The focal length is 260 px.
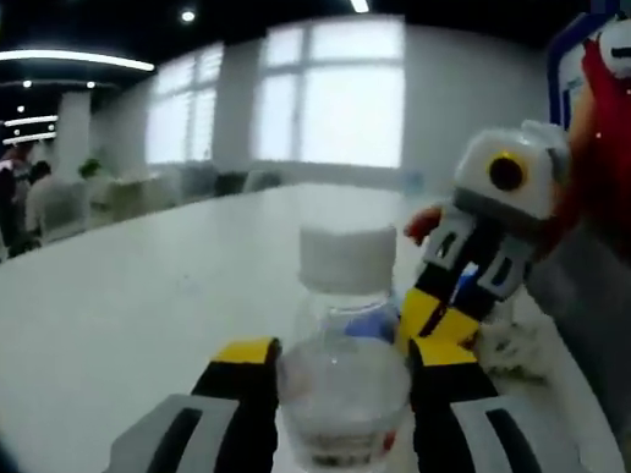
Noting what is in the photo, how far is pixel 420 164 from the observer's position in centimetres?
231.5

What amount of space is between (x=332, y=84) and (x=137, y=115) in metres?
3.638

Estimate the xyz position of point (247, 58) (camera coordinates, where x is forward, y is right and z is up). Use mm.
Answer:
(2639, -921, 2234)

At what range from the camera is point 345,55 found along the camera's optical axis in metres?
2.281

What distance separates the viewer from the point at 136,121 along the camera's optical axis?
3.528 metres

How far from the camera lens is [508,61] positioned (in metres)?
1.669

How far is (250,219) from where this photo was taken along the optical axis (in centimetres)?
86.4

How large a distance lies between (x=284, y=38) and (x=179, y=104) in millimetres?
1849

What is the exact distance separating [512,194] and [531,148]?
0.033m

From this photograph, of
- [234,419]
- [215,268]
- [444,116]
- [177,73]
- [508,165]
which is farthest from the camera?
[177,73]

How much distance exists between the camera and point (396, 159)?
2.396m

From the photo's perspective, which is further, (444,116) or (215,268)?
(444,116)

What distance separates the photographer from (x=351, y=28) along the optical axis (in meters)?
2.170

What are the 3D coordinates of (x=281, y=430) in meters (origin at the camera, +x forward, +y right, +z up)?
(0.163, -0.031, -0.154)

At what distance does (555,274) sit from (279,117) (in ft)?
9.501

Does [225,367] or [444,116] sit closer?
[225,367]

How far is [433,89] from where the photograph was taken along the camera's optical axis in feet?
6.812
